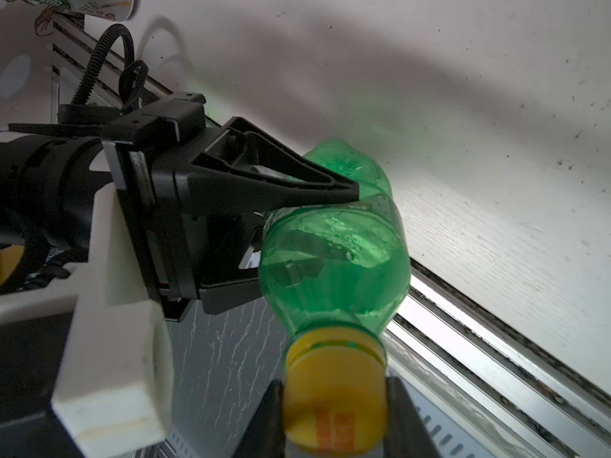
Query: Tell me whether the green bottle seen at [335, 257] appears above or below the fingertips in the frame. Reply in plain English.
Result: In the frame, the green bottle seen at [335, 257] is above the fingertips.
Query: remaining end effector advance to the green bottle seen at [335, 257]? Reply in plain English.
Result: To be level with the green bottle seen at [335, 257], the gripper must still advance 0.039 m.
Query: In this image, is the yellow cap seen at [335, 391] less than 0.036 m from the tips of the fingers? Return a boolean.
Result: True
